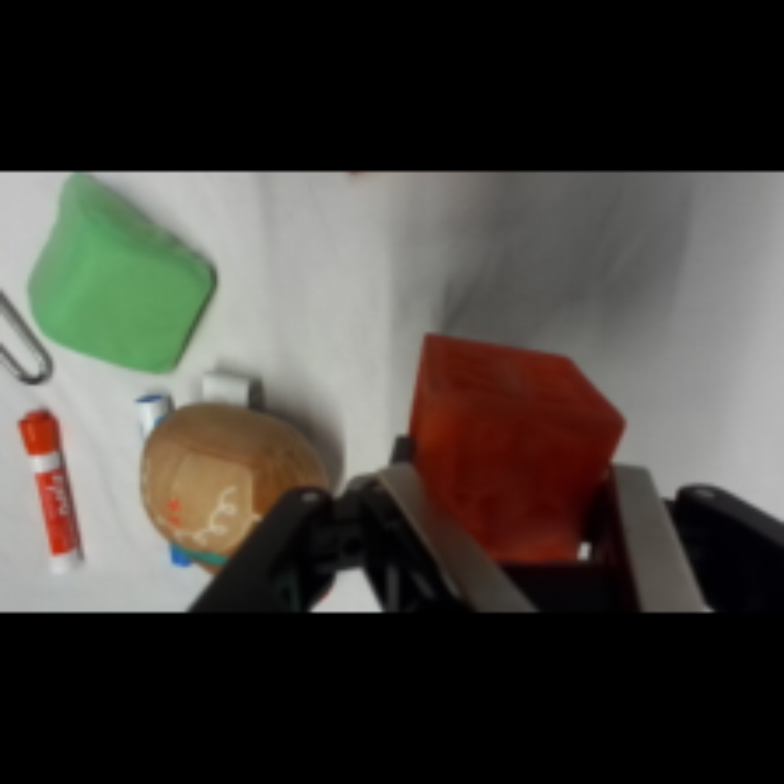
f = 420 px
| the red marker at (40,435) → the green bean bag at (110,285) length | 5 in. |
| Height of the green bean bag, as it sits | 2 in. |
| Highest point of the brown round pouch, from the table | 3 in. |
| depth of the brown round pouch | 8 in. |
